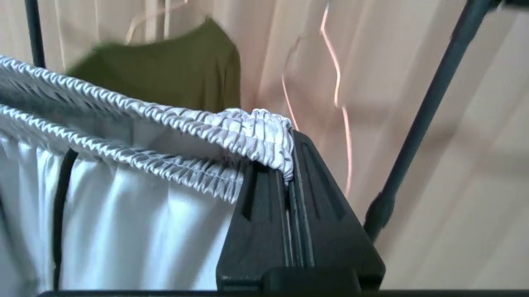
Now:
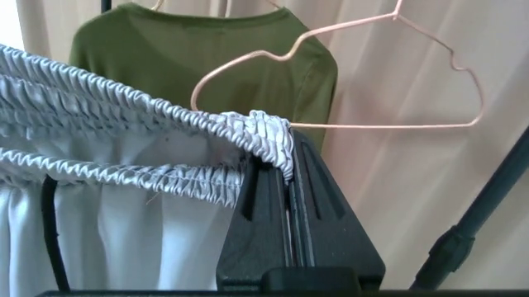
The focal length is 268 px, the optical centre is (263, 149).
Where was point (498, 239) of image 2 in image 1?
[418, 197]
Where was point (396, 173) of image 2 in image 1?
[337, 155]
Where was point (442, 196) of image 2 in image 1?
[374, 169]
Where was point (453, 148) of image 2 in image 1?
[378, 129]
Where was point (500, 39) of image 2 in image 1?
[401, 39]
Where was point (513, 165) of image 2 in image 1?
[413, 141]
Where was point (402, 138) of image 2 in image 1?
[338, 124]
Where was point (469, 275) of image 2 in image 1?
[401, 230]
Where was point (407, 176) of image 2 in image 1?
[346, 157]
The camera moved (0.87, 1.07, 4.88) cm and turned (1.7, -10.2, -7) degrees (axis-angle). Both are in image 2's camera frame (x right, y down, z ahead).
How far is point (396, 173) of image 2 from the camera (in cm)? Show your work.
Match in image 1: (337, 155)
Lens distortion: small
With the camera's turn undone = (337, 155) rotated by (-1.7, 10.2, 7) degrees = (390, 176)
Parallax in x = 390 − 396 = -6 px, too small to triangulate
Estimated depth ≈ 52.2 cm
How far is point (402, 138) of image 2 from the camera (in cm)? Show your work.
Match in image 1: (338, 124)
Lens distortion: small
With the camera's turn undone = (338, 124) rotated by (-1.7, 10.2, 7) degrees = (395, 144)
Parallax in x = 395 − 402 = -7 px, too small to triangulate
Estimated depth ≈ 49.5 cm
